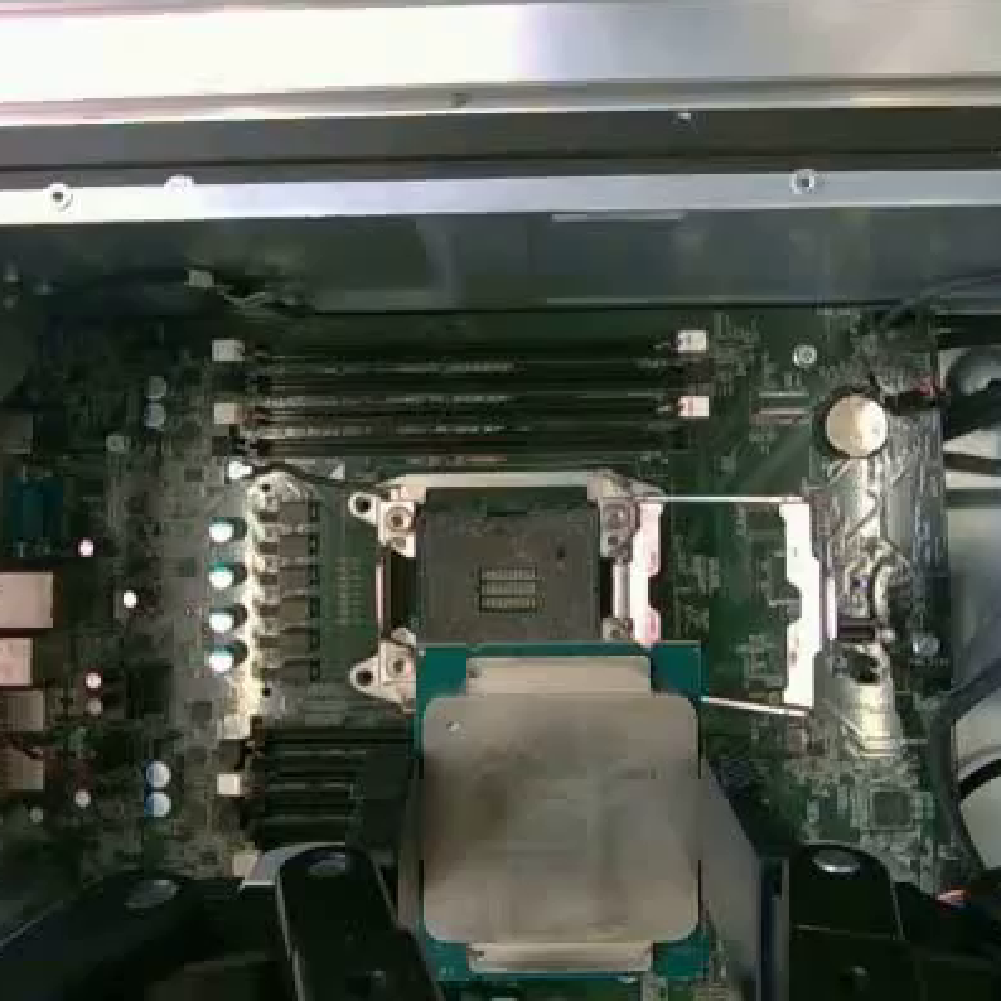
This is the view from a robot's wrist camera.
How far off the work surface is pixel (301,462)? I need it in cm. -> 1.9
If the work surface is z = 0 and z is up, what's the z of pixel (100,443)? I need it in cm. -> 2.0
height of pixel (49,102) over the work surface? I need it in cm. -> 0.0
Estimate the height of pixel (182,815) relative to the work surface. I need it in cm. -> 1.8
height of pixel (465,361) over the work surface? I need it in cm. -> 2.1
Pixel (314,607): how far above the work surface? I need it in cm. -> 1.9
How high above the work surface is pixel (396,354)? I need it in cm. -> 2.1
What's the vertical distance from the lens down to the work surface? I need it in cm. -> 34.7
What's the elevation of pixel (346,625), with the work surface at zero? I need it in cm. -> 1.8
